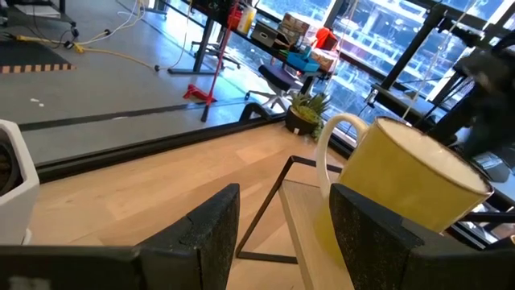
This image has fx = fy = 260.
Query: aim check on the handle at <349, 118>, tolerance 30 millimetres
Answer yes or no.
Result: no
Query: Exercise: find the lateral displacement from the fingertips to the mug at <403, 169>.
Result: right: 74 millimetres
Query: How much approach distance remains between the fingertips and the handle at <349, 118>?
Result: ~103 millimetres
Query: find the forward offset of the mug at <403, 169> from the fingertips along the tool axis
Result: ~42 millimetres
